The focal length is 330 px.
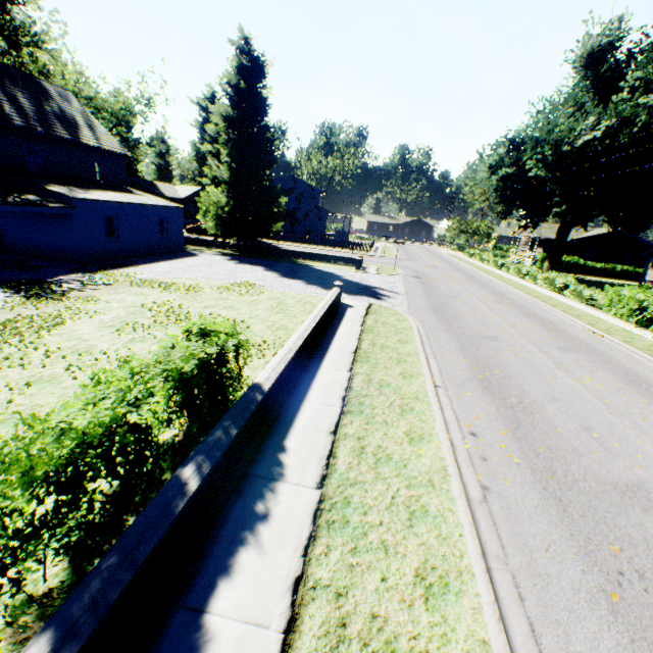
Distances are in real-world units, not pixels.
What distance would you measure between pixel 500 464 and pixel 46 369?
31.3ft

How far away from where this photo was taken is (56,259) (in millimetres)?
18500

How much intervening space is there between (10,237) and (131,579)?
2419 cm

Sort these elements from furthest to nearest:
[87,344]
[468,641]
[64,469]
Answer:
[87,344] > [468,641] > [64,469]

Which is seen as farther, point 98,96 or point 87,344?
point 98,96

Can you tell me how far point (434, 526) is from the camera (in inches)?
170

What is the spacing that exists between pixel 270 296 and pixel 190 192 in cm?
5312

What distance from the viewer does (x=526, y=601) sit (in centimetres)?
367

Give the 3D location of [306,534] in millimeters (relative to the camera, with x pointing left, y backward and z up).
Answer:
(246, -4043, -2571)

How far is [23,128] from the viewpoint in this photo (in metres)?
19.0

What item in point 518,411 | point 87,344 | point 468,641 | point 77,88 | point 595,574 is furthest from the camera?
point 77,88

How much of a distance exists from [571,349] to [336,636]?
13.6 meters

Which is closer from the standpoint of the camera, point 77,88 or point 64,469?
point 64,469

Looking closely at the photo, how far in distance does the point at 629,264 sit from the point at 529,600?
2444 inches

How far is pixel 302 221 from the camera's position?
49.4 metres

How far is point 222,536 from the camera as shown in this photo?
12.8 ft

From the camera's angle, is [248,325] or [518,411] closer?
[518,411]

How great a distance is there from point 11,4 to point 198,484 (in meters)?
41.9

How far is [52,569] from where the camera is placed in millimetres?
3455

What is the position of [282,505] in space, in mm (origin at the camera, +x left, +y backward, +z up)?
(598, -4402, -2414)

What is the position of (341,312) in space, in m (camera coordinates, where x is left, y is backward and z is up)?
(-0.63, -13.85, 0.58)

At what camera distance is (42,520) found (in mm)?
2613

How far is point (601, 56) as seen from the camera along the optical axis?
2759 centimetres
